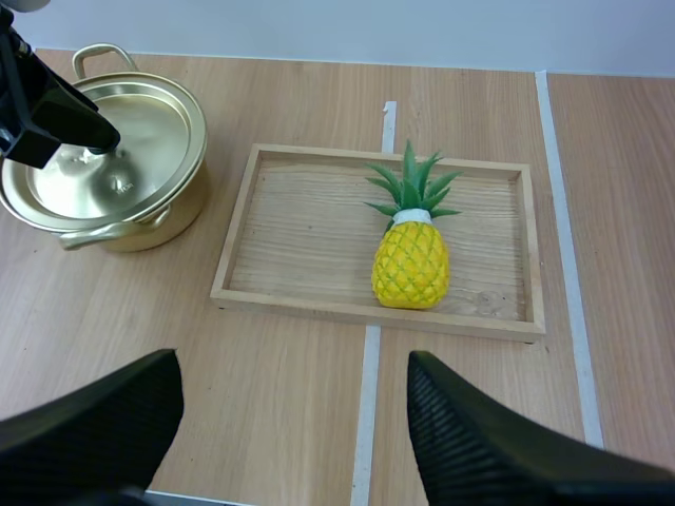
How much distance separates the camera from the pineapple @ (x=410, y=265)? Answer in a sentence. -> The camera is separated from the pineapple @ (x=410, y=265) by 288 mm.
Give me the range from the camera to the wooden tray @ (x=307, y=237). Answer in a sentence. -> In this image, the depth of the wooden tray @ (x=307, y=237) is roughly 366 mm.
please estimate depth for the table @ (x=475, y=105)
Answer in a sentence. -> Relative to the camera, the table @ (x=475, y=105) sits at a depth of 436 mm.
